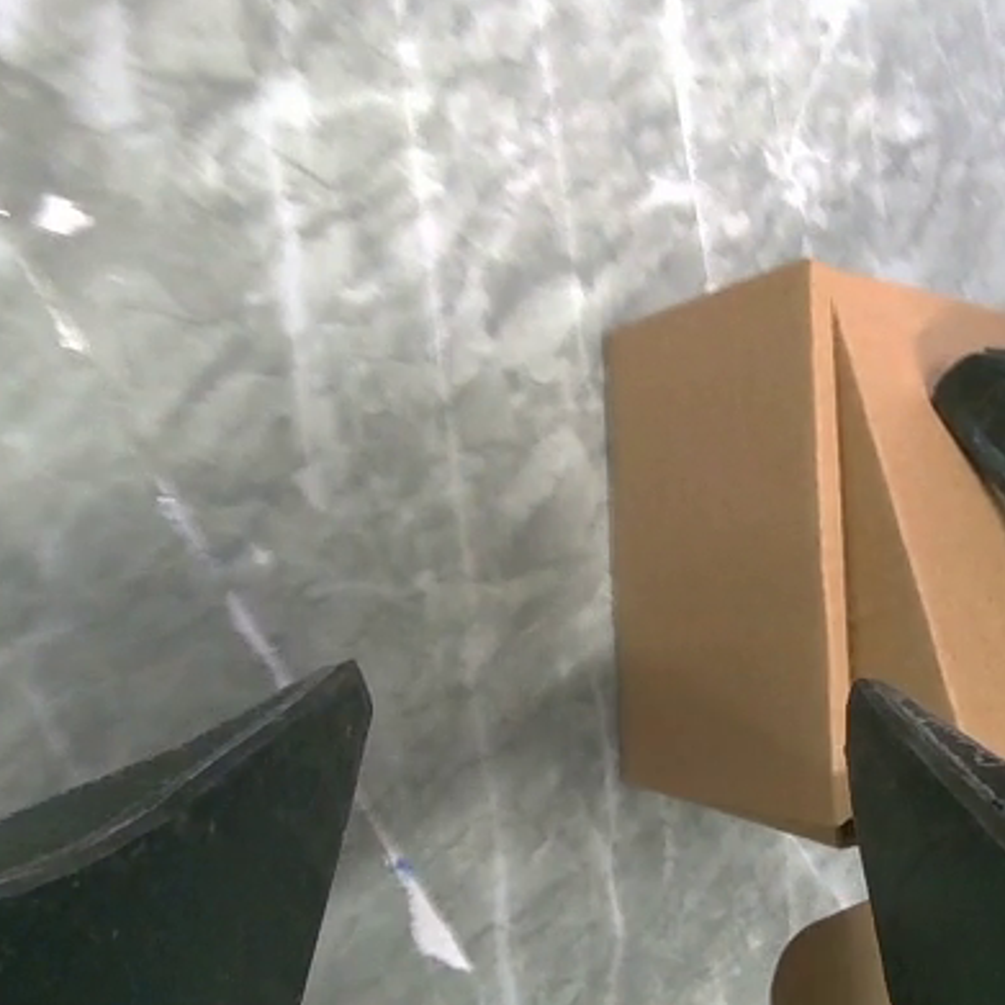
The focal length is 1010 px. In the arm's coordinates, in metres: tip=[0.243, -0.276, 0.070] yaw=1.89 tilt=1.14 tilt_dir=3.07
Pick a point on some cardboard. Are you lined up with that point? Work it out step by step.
Cardboard: pixel (808, 538)
Where the gripper would land if it went straight down: (422, 693)
Error right in the image: about 0.043 m
Error up in the image: about 0.028 m
Image right, in the arm's axes = (cos(yaw), sin(yaw)) = (cos(1.89), sin(1.89)) = (-0.314, 0.949)
Image up, in the arm's axes = (-sin(yaw), cos(yaw)) = (-0.949, -0.314)
Move = error right * image right + error up * image up = 0.043 * (-0.314, 0.949) + 0.028 * (-0.949, -0.314) = (-0.040, 0.032) m
Target = tip + move = (0.243, -0.276) + (-0.040, 0.032) = (0.203, -0.244) m
Length of the move = sqrt((-0.040)^2 + 0.032^2) = 0.051 m
Lined up (within 0.02 m)? 0.051 >= 0.02, so no
